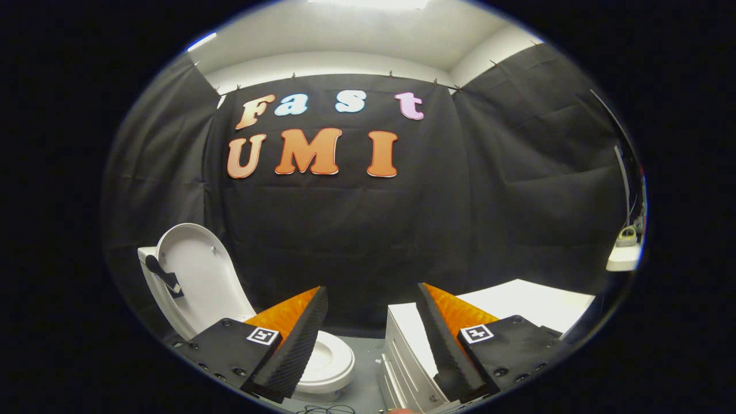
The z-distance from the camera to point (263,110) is 44.5 inches.
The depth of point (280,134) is 45.0 inches.
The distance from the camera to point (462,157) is 46.1 inches.
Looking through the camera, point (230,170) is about 44.8 inches away.
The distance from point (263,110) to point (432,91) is 57.1 inches.
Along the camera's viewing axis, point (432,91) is 47.2 inches out.
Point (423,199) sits 45.6 inches from the camera.
